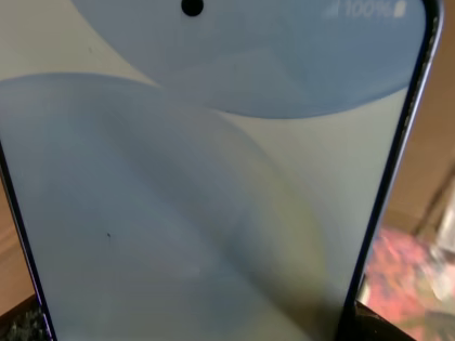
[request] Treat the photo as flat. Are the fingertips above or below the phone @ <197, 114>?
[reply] below
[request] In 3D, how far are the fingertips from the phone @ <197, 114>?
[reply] 5.7 cm
